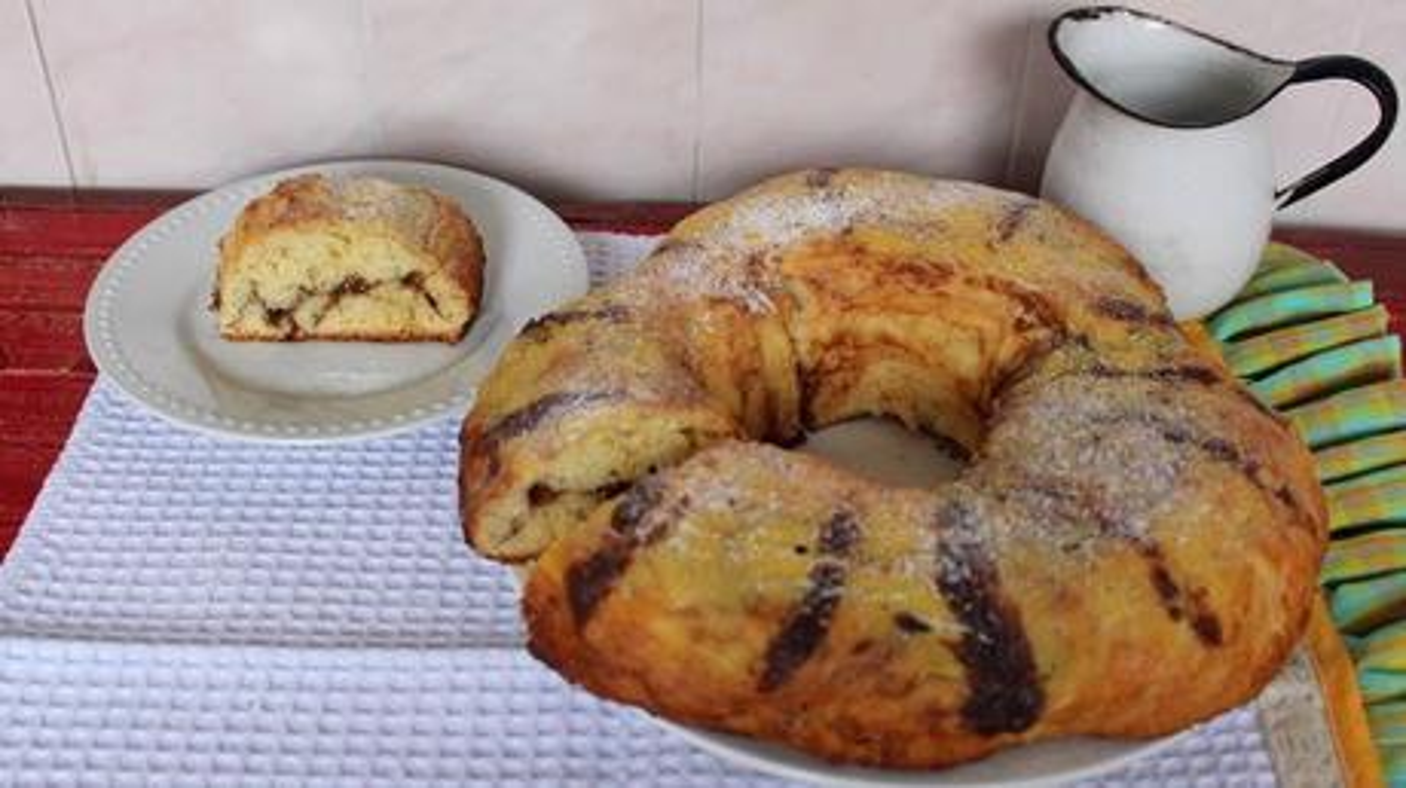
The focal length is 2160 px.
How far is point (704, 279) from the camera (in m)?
0.833
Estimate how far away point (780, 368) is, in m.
0.849
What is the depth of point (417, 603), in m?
0.824
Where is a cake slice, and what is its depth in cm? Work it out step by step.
Location: (349, 264)
Opposite edges: (221, 267), (481, 261)
Span in the image = √((481 - 221)² + (267 - 261)²) = 260 px
True span ≈ 11.0 cm
Distance from the camera = focal length × true span / span in the image = 2160 × 11.0 / 260 = 91.4 cm
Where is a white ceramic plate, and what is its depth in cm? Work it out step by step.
Location: (316, 377)
Opposite edges: (90, 352), (585, 285)
Span in the image = √((585 - 90)² + (352 - 285)²) = 500 px
True span ≈ 21.0 cm
Distance from the camera = focal length × true span / span in the image = 2160 × 21.0 / 500 = 90.7 cm
